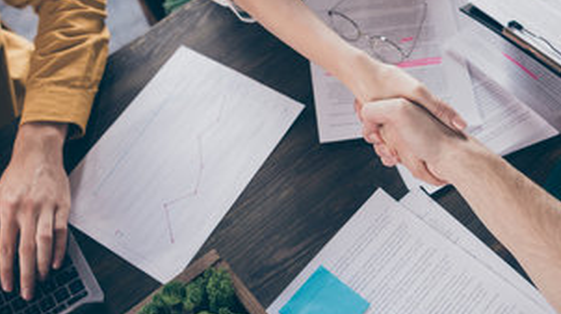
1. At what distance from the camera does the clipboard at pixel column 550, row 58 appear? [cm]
Around 80.9 cm.
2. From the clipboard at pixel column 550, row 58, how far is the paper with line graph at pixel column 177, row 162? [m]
Around 0.477 m, point to point.
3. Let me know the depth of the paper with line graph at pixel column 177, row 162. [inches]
I'd say 32.9 in.
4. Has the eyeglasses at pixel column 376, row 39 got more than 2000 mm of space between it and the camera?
No.
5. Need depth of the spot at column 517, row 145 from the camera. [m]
Roughly 0.819 m.
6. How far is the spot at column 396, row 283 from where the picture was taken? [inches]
29.6 in or so.
